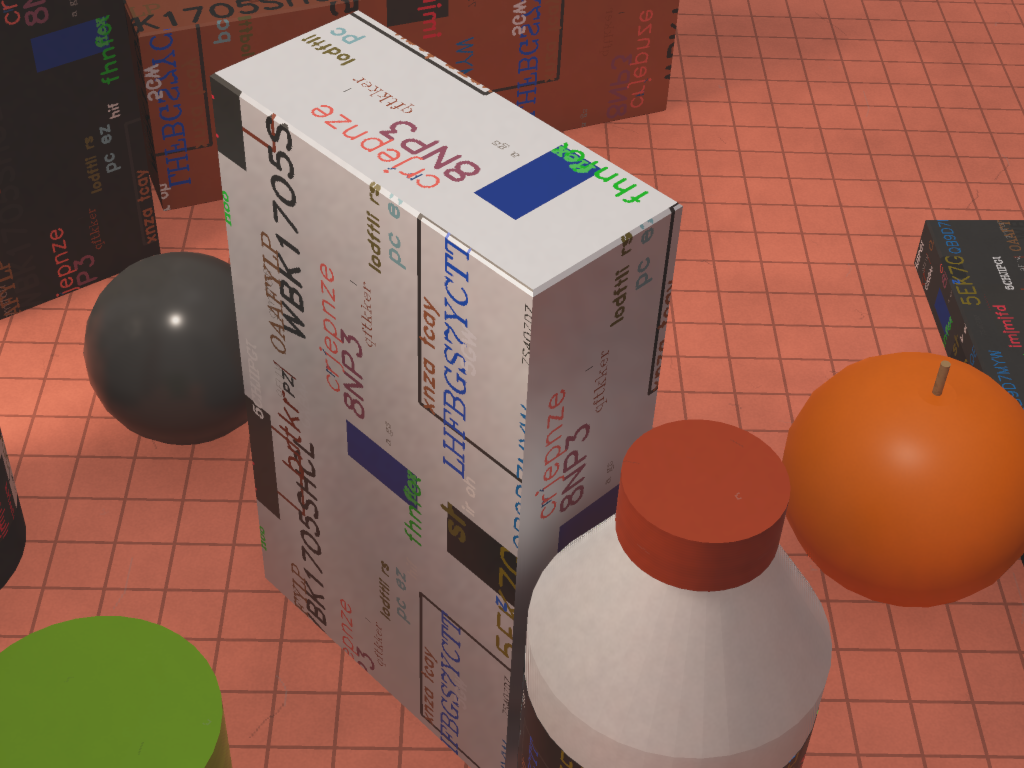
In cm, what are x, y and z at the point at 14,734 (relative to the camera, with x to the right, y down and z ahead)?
(-10.1, 7.1, 31.9)

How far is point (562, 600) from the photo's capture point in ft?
0.978

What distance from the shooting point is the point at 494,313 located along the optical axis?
28.8 cm

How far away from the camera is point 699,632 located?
0.920 feet

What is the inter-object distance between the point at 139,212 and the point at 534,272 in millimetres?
272

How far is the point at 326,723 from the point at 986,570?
17.5 cm

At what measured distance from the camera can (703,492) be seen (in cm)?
27.6

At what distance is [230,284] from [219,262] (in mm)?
11

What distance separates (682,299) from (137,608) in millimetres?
210

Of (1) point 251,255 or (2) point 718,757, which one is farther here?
(1) point 251,255

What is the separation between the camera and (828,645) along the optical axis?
30.4cm

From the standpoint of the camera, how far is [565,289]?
0.930 ft

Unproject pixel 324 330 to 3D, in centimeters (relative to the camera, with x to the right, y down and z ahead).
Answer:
(-4.1, -1.2, 34.1)

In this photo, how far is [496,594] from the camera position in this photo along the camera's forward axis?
340 mm

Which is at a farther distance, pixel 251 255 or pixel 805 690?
pixel 251 255

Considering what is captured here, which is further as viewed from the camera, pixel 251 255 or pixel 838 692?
pixel 838 692

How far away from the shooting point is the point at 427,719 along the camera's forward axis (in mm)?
399
